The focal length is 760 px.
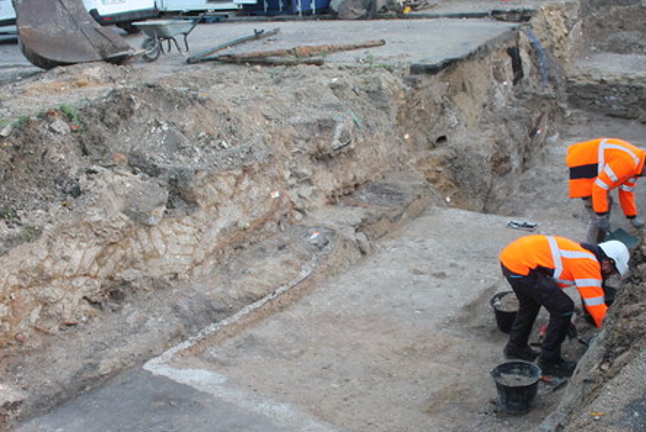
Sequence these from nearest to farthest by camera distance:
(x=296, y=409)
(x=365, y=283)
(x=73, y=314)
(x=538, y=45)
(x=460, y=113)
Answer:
(x=296, y=409), (x=73, y=314), (x=365, y=283), (x=460, y=113), (x=538, y=45)

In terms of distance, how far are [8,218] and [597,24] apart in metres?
15.2

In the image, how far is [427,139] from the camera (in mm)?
10853

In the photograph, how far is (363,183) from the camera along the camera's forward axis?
31.1ft

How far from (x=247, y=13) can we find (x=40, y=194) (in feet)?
43.0

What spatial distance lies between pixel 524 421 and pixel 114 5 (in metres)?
12.1

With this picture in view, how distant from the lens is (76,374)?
5.71m

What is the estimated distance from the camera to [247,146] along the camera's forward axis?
8.04 meters

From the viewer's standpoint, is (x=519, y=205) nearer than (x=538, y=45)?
Yes

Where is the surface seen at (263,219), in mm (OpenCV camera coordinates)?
(-610, 39, 7933)

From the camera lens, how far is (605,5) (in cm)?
1763

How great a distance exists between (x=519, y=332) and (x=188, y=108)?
4.07 m

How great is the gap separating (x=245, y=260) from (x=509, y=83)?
7585mm

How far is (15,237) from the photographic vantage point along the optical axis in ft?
19.8

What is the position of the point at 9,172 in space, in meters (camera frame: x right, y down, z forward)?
(-2.59, -0.35, 6.55)

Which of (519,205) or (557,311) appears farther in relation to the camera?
(519,205)

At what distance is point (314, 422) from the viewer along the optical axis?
507 cm

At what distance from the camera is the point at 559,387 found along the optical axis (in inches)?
214

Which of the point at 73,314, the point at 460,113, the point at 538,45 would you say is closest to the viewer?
the point at 73,314

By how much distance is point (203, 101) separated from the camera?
318 inches

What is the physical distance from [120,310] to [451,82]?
6670 mm

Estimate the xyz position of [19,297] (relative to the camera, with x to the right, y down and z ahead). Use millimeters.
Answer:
(-2306, 620, 5989)

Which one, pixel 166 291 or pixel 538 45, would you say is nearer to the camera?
pixel 166 291
